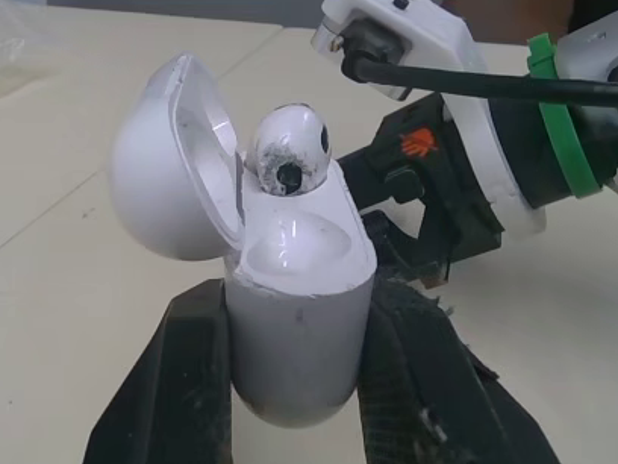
* **the white earbud case at 294,322 depth estimate (centimeters):** 7.6
* **viewer distance to the point at 162,172 (centimeters):** 7.4
* **the point at 544,120 depth value (centimeters):** 19.0
